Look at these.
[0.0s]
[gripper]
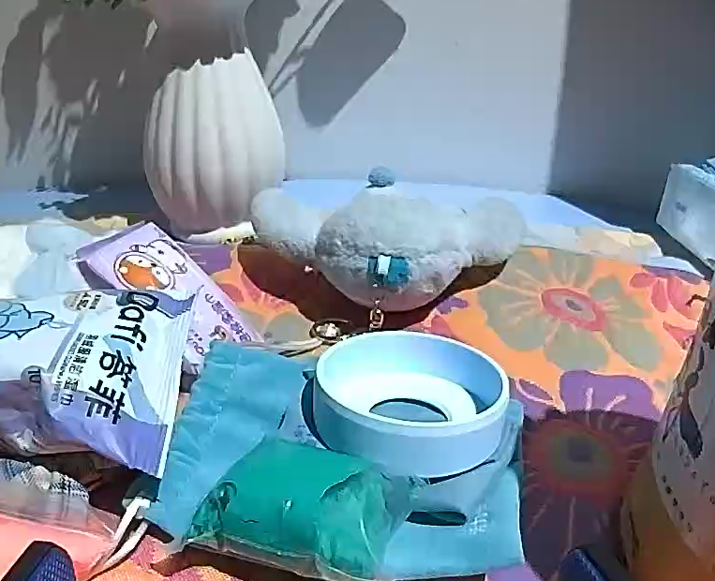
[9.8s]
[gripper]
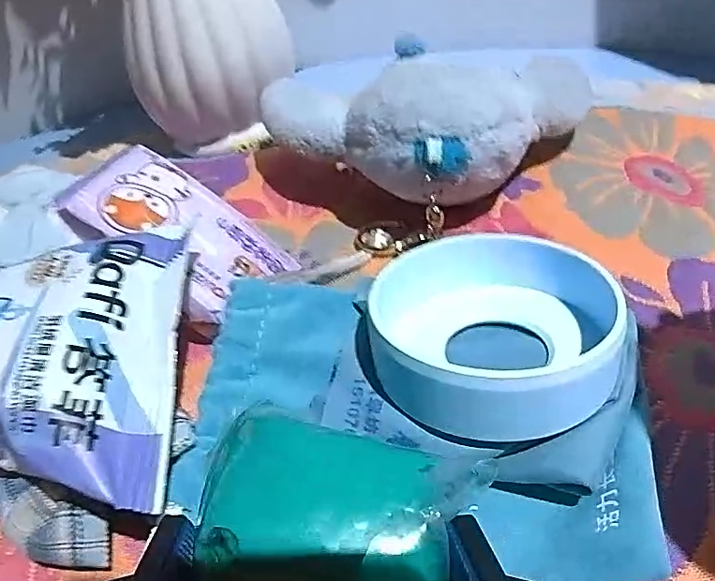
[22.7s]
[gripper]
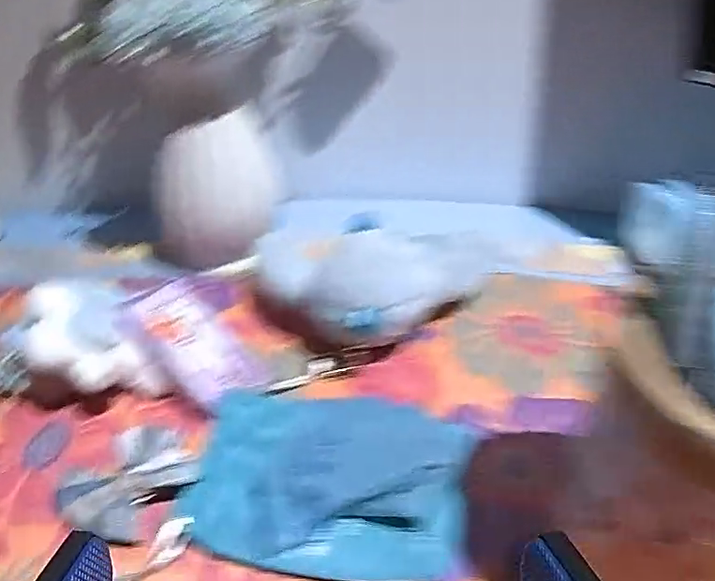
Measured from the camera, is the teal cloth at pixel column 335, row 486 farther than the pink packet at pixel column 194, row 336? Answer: No.
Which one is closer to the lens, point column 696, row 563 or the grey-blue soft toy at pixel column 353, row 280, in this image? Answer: Point column 696, row 563.
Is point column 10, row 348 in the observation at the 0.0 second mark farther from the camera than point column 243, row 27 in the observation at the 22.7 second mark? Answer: No.
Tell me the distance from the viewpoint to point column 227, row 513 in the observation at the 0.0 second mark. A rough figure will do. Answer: Approx. 14 cm.
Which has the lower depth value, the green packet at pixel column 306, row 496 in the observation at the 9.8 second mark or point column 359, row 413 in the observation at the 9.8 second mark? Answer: The green packet at pixel column 306, row 496 in the observation at the 9.8 second mark.
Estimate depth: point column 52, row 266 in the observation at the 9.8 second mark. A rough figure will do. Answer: Approx. 15 cm.
